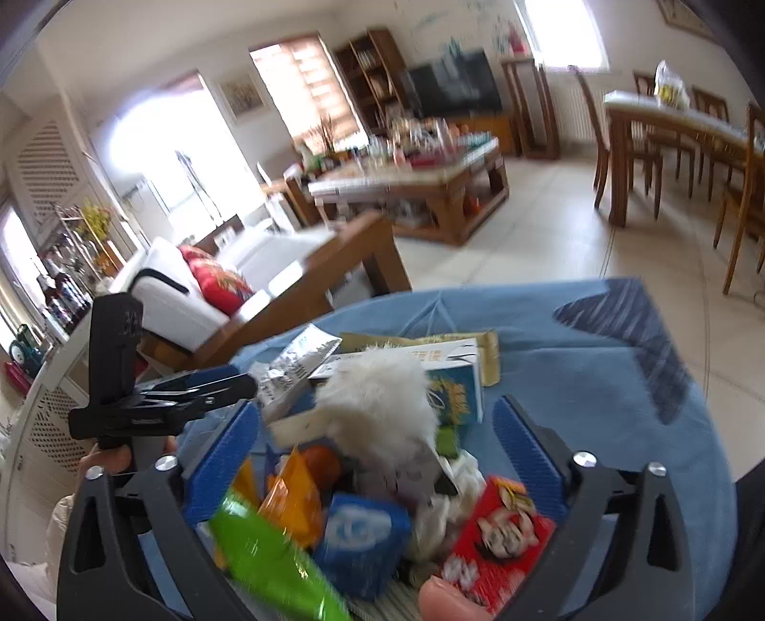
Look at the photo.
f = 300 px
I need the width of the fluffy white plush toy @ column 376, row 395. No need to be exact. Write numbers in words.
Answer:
five centimetres
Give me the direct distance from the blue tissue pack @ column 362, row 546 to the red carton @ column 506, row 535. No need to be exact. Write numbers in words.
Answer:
eight centimetres
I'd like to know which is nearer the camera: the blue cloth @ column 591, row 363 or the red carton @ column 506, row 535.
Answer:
the red carton
